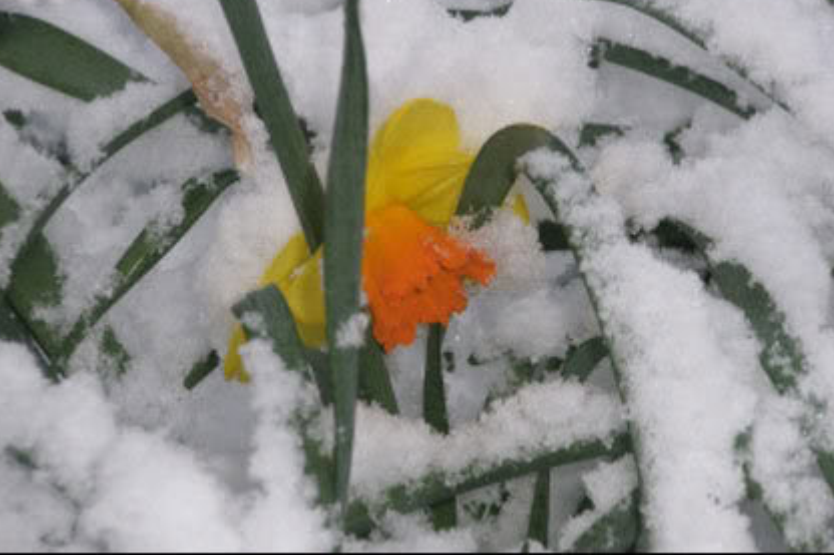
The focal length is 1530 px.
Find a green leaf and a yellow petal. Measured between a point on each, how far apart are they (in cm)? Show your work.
Green leaf: pixel (345, 231), depth: about 33.5 cm
Yellow petal: pixel (289, 287), depth: about 38.1 cm
Offset in the image plane: about 2.1 cm
Depth offset = 38.1 - 33.5 = 4.6 cm
Straight-line distance = sqrt(offset in the image plane^2 + depth offset^2) = sqrt(2.1^2 + 4.6^2) = 5.1 cm
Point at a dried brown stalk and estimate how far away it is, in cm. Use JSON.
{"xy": [185, 61], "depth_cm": 38.1}
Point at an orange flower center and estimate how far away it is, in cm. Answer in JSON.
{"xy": [413, 273], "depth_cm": 36.6}
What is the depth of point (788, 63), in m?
0.408
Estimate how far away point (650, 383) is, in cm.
35.6
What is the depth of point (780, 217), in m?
0.396
